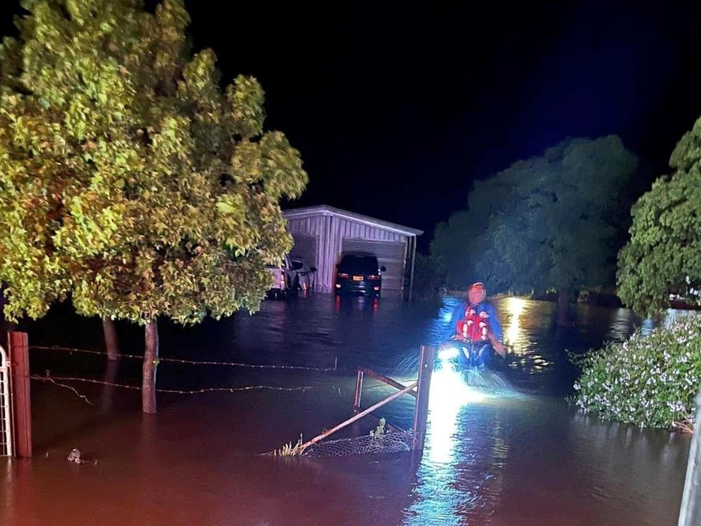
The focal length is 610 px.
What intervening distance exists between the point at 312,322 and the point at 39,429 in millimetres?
11038

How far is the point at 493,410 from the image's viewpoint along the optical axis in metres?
8.31

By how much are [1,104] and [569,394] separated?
869 centimetres

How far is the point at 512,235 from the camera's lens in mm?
19005

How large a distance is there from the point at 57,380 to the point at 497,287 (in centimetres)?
1435

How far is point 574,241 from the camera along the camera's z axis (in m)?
18.1

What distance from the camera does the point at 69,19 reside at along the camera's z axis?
6.17 metres

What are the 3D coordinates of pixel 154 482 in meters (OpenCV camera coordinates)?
(-1.63, 1.83, 5.12)

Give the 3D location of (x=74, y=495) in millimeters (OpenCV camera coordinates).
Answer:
(-2125, 1789, 4741)

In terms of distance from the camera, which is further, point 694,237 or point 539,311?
point 539,311

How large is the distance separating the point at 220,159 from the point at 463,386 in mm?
5226

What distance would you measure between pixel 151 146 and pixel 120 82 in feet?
1.98

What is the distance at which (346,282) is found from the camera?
2560 centimetres

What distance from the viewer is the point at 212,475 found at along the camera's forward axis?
536 cm

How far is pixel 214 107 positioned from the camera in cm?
618

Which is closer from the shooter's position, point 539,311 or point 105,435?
point 105,435

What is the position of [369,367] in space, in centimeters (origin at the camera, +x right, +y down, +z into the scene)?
(36, 194, 1135)

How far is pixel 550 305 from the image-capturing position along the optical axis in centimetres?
2733

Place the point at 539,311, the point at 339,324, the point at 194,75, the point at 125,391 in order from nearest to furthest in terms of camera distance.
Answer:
the point at 194,75
the point at 125,391
the point at 339,324
the point at 539,311

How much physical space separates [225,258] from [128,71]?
2065 millimetres

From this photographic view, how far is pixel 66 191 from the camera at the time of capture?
18.1 ft

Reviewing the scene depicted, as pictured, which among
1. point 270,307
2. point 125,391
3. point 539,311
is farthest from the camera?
point 539,311

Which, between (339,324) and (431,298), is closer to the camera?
(339,324)
